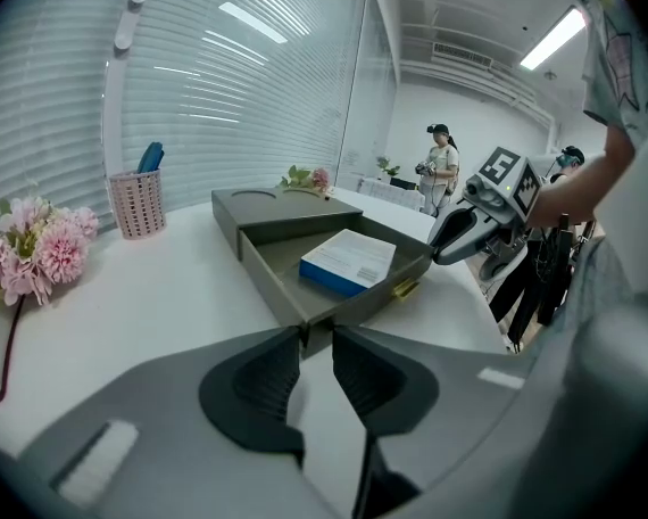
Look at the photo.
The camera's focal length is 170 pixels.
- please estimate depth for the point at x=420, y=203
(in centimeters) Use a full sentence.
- The depth of the point at x=420, y=203 is 158.6 centimeters.
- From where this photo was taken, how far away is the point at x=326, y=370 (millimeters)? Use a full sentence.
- The point at x=326, y=370 is at a depth of 106 millimeters.
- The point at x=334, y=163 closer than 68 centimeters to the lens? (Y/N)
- N
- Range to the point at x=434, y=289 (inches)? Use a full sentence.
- The point at x=434, y=289 lies at roughly 8.6 inches from the camera.
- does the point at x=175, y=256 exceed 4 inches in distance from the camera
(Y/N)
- Y
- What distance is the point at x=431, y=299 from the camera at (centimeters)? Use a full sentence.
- In camera coordinates, the point at x=431, y=299 has a depth of 19.6 centimeters.
